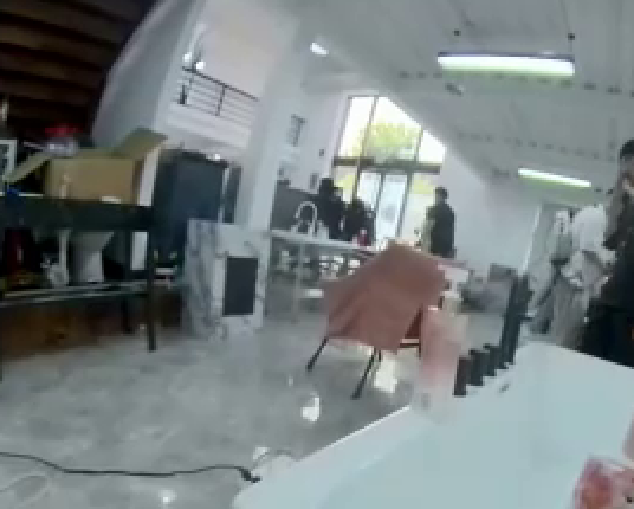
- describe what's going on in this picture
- it's a bright, open indoor space with a shiny grey floor, a sloped white ceiling and tall windows at the back. a few people are standing around in the background and off to the right. a white surface fills the near corner, and other furniture is spread around the room.
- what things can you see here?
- a reddish-brown chair, an open cardboard box on a dark table, a white surface, a counter with a curved faucet, a black cable, ceiling lights, windows and several people.
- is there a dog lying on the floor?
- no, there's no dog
- Identify the one closer to the camera: pixel (285, 346) or pixel (211, 429). Tell me briefly.
- Pixel (211, 429), it seems.
- What's the camera depth reading for the bottle at (630, 481)? Tell me briefly.
- About 10cm from the camera.
- What distance separates the point at (410, 481) from the camera? Answer in a sentence.
- I'd say 47cm.
